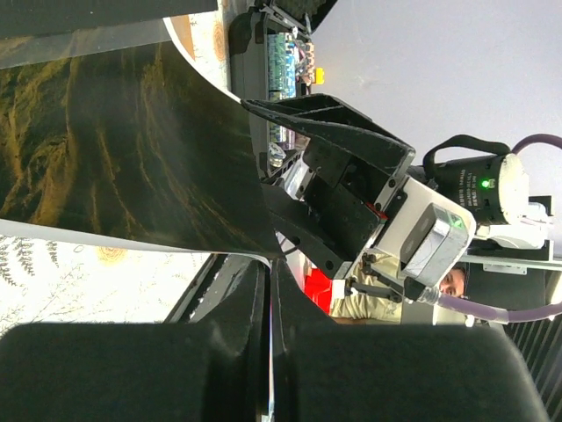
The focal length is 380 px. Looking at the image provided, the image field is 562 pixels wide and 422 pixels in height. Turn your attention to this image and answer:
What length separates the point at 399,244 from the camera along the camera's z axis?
273 mm

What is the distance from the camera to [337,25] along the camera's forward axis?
80.9 cm

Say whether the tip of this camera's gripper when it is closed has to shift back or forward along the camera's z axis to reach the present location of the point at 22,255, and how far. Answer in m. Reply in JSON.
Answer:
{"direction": "forward", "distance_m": 0.064}

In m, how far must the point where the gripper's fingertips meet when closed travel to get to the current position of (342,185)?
0.160

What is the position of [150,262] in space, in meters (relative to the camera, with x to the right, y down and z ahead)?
(-0.119, 0.047, 0.342)

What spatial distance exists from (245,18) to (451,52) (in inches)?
20.28

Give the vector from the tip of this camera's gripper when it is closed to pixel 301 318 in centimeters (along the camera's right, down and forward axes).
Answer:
(0.9, 0.4, -6.5)

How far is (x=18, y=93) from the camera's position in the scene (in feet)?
0.641

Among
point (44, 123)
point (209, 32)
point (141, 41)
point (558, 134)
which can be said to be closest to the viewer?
point (44, 123)

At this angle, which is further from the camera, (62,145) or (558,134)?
(558,134)

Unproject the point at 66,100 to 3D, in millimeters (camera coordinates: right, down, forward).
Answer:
(-126, -64, 218)

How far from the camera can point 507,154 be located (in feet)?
0.951

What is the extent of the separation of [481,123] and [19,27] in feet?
2.871

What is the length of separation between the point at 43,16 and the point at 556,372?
303.2 cm

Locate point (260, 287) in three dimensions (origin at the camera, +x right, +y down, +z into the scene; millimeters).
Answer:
(-6, 22, 107)

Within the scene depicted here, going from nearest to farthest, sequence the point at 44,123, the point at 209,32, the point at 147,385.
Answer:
the point at 147,385 < the point at 44,123 < the point at 209,32

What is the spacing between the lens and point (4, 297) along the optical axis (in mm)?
204

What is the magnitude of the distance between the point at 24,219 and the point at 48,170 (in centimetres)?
3.0

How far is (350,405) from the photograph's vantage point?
29mm

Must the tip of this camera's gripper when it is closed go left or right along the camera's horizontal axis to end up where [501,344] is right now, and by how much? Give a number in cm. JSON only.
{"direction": "right", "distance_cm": 2.3}

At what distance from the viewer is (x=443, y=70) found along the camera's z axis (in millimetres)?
805

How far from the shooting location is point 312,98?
0.986ft

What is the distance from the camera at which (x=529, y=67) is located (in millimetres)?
762

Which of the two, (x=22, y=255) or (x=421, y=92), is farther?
(x=421, y=92)

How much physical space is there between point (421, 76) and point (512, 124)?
22.2 cm

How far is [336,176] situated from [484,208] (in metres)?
0.115

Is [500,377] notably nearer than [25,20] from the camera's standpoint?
Yes
